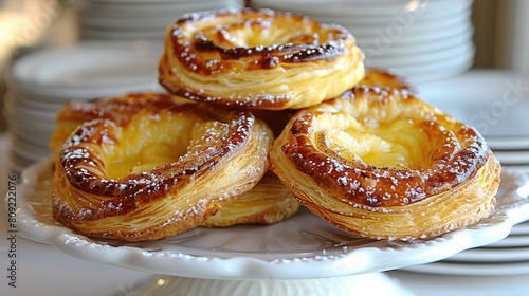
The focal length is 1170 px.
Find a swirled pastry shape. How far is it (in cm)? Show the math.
Location: (386, 166)
Endpoints: (274, 145), (498, 185)
Size in pixels = √((498 - 274)² + (185 - 145)²) = 228 px
Actual size ≈ 10.0 cm
Distance from the camera = focal length × actual size / size in pixels = 1170 × 10.0 / 228 = 51.3 cm
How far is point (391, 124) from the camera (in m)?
0.561
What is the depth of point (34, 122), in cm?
73.5
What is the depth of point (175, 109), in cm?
57.1
